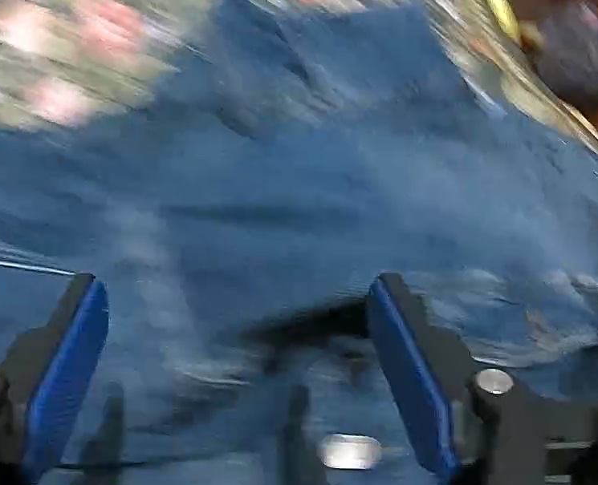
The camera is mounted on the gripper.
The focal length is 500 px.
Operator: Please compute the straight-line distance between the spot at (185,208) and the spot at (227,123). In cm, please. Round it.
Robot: Roughly 7 cm
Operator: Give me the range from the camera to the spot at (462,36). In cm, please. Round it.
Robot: Roughly 45 cm
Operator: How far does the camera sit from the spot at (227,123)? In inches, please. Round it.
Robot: Roughly 12 in
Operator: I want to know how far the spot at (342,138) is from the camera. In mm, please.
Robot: Roughly 318 mm
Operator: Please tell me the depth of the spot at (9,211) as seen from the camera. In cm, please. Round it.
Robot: Roughly 24 cm
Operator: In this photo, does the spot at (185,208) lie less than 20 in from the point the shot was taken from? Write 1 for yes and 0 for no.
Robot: 1
